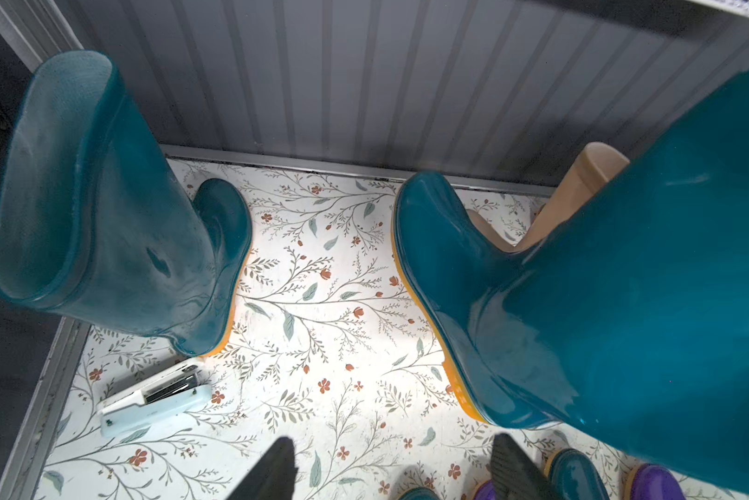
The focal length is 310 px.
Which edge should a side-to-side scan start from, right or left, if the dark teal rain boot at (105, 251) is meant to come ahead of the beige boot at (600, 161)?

Left.

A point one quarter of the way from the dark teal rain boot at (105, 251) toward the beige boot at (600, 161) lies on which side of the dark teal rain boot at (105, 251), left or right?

Right.

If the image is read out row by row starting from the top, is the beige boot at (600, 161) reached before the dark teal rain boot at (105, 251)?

Yes.

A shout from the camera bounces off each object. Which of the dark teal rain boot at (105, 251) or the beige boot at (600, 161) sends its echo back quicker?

The dark teal rain boot.

